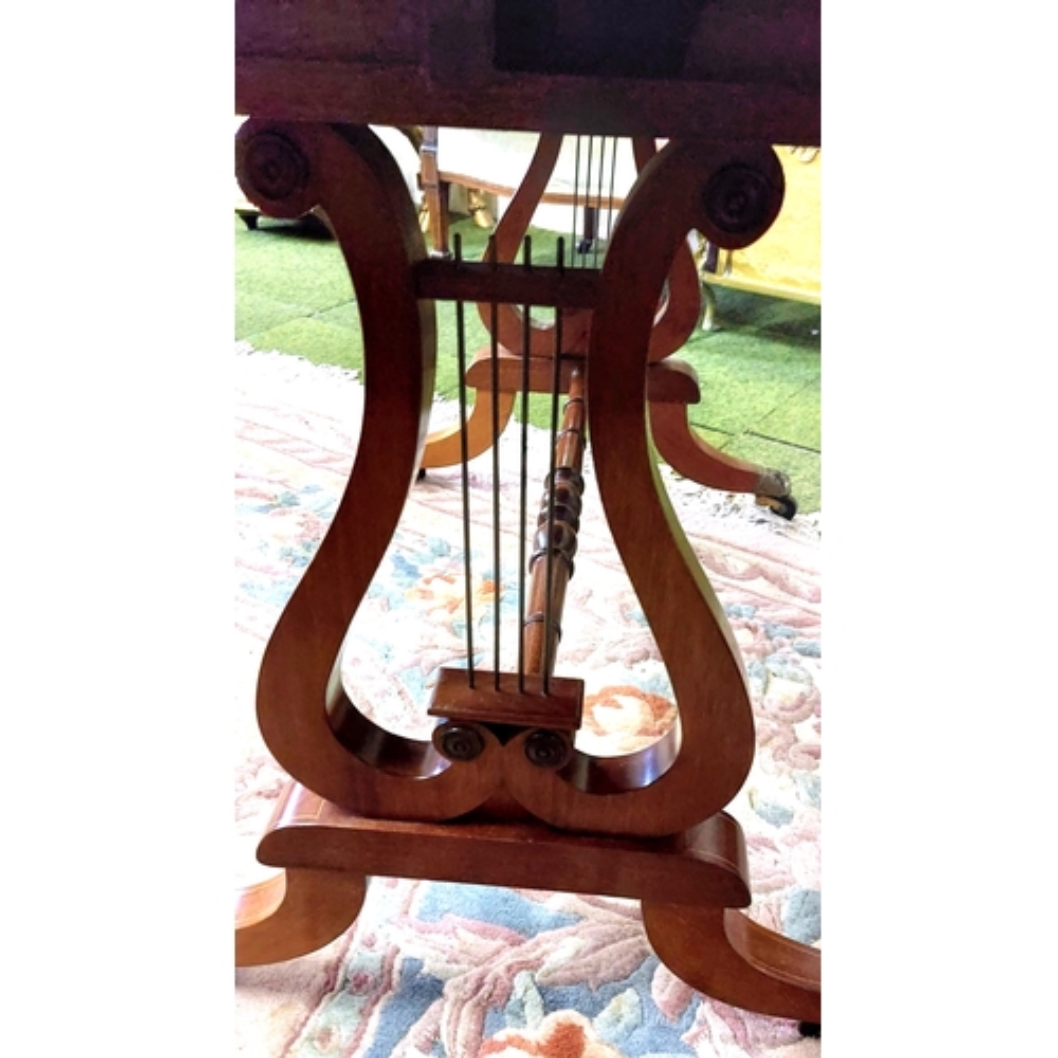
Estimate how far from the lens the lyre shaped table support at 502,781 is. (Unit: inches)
It's roughly 49.4 in from the lens.

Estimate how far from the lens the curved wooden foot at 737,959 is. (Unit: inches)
It's roughly 50.6 in from the lens.

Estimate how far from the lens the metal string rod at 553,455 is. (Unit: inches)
It's roughly 46.7 in from the lens.

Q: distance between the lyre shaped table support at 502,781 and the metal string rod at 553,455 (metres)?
Around 0.237 m, point to point.

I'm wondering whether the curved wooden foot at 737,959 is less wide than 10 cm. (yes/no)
Yes

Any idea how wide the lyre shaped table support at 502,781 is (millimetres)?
303 mm, roughly.

